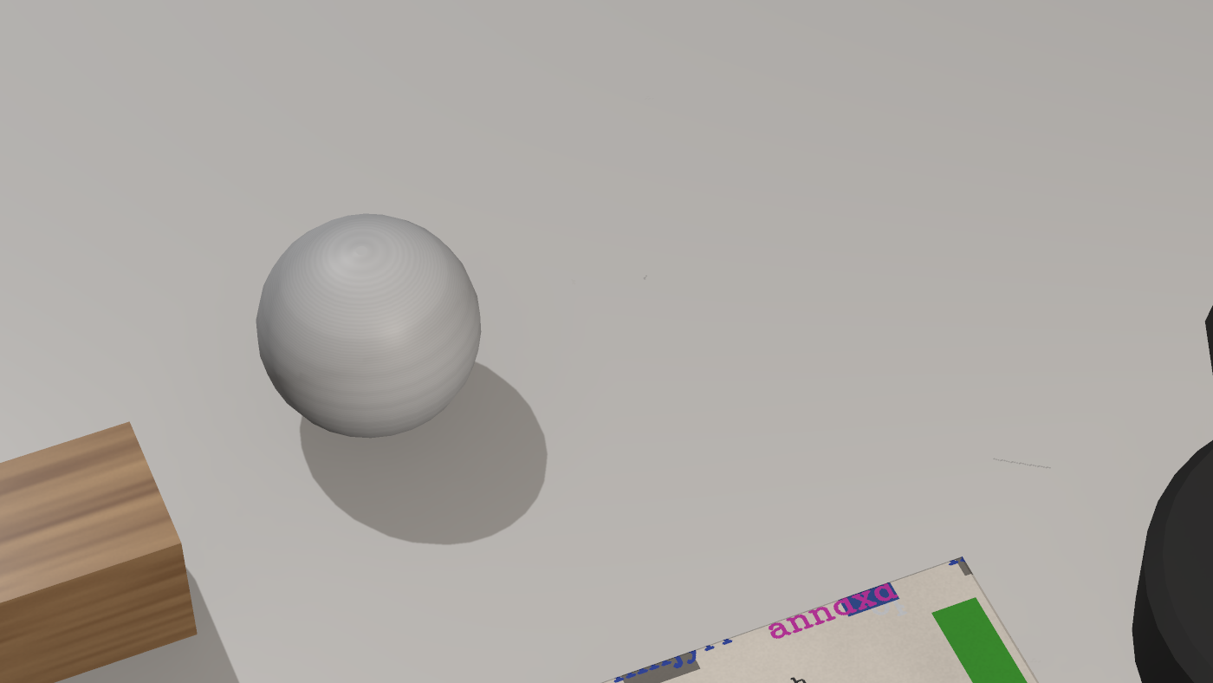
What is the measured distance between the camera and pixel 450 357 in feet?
2.810

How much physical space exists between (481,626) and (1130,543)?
0.163 meters

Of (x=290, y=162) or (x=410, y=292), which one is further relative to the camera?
(x=290, y=162)

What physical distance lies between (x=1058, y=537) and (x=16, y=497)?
25.7 cm

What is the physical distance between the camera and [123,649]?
839 millimetres

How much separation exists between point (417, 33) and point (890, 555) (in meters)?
0.225

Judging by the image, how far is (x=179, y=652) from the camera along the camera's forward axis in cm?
84.3

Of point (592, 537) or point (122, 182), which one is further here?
point (122, 182)

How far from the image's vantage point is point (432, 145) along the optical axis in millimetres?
954

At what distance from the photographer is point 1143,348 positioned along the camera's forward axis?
90.3 cm

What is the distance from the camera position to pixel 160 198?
3.090 ft

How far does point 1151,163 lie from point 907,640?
207mm

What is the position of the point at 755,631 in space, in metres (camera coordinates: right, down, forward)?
(0.034, 0.067, 0.798)

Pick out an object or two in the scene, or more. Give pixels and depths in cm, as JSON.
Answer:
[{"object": "ball", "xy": [368, 326], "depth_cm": 84.5}]

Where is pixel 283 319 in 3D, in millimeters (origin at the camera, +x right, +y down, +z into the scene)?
(-80, -5, 853)

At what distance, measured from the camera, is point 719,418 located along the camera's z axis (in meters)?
0.889

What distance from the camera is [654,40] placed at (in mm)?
980

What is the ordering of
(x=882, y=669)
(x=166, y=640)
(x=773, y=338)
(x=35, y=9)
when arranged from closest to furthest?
(x=882, y=669) < (x=166, y=640) < (x=773, y=338) < (x=35, y=9)
